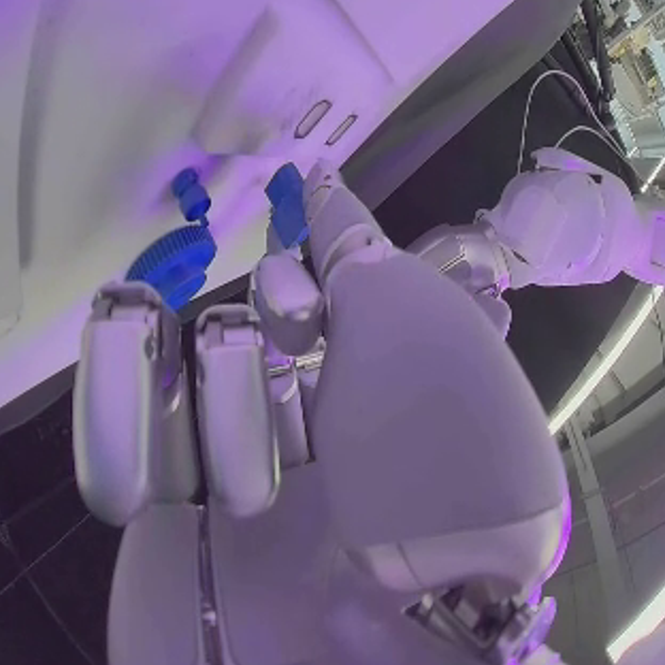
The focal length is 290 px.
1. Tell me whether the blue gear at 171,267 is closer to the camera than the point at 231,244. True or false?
True.
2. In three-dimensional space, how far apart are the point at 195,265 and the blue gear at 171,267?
0.7 inches.
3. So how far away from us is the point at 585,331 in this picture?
39.3 inches.
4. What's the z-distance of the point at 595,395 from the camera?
92.0 inches.
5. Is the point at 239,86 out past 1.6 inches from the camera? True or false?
True.
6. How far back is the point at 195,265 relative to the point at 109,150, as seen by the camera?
3.6 inches.
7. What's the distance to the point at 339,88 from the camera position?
4.9 inches.
